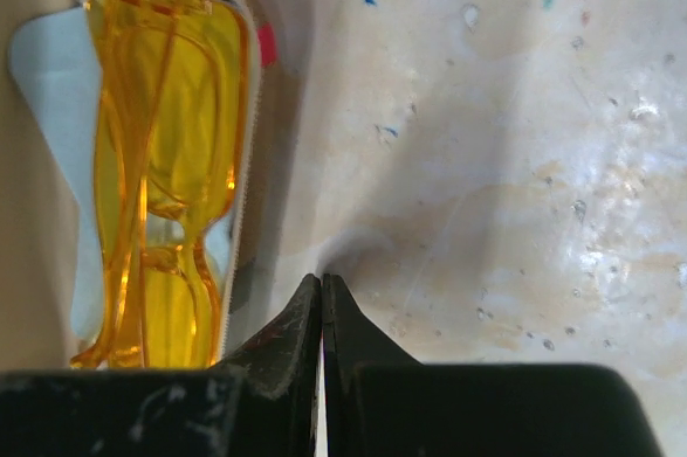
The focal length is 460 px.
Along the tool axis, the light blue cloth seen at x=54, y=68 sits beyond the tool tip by 4.7 centimeters.
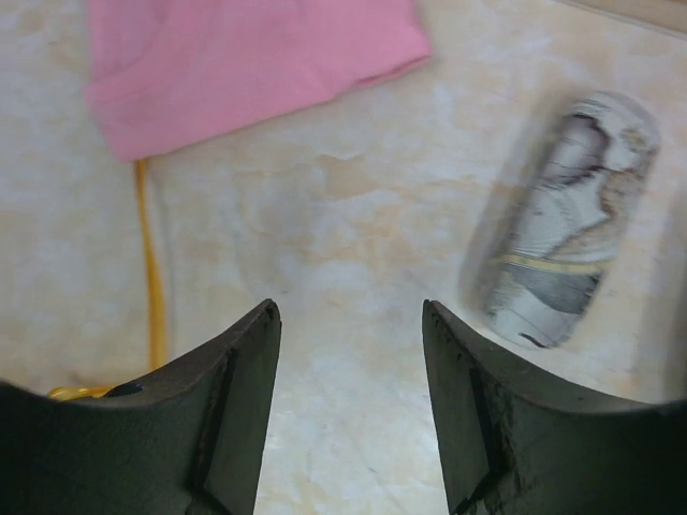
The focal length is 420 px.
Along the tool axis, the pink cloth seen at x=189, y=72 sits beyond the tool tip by 14.9 centimeters.
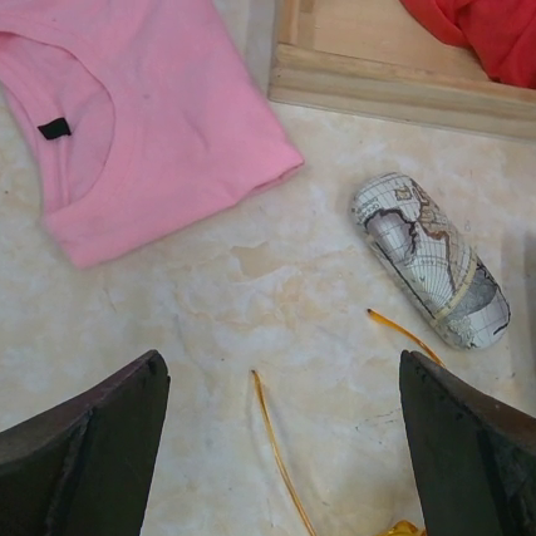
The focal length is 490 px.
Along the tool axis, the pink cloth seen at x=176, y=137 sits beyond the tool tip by 25.5 centimeters.
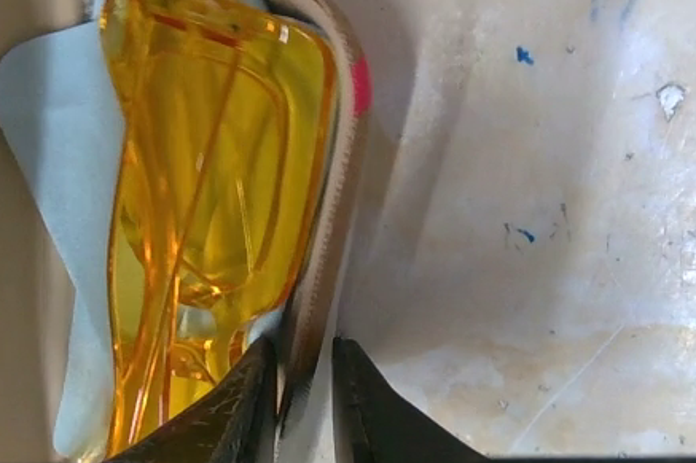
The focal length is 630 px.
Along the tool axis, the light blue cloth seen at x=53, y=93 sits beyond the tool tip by 3.0 centimeters.
